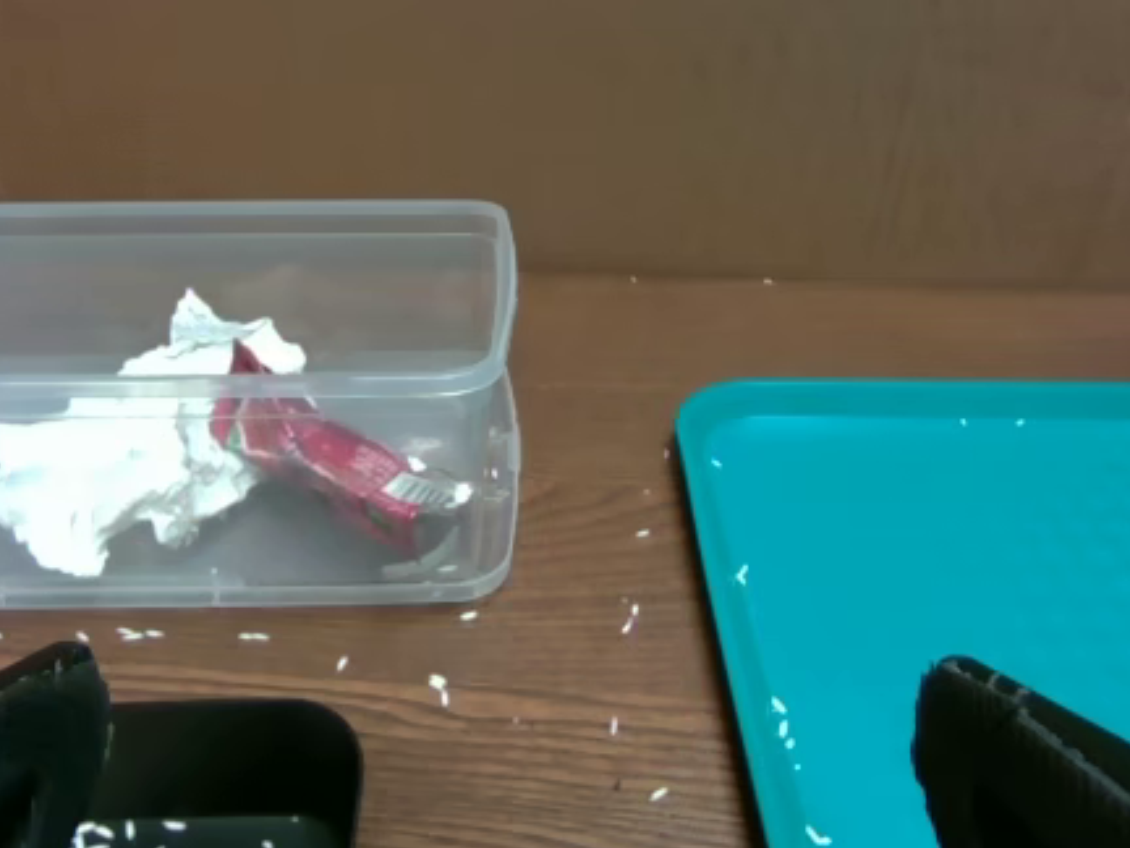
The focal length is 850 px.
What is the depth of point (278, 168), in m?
0.613
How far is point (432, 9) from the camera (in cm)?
54.2
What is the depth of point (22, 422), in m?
0.306
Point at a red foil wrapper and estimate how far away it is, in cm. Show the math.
Pixel: (393, 501)
Edge pixels: (220, 397), (452, 530)
Size in the image = sqrt((452 - 220)**2 + (530 - 397)**2) = 267 px
Actual size ~ 9.9 cm
Depth = focal length * actual size / size in the image = 850 * 9.9 / 267 = 31.5 cm
